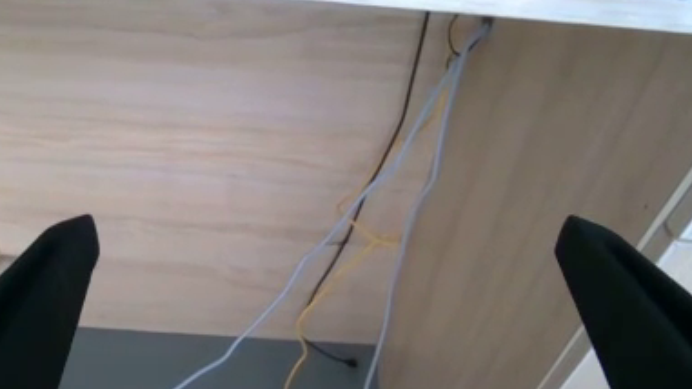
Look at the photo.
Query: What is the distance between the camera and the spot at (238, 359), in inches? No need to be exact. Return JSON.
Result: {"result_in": 47}
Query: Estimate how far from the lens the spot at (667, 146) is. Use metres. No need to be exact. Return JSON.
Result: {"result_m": 0.41}
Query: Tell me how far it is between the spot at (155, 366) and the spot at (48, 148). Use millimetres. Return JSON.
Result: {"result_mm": 484}
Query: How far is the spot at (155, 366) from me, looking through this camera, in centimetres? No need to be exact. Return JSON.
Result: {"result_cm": 116}
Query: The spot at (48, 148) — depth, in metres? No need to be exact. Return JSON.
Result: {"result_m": 0.92}
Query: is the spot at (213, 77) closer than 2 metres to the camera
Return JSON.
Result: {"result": true}
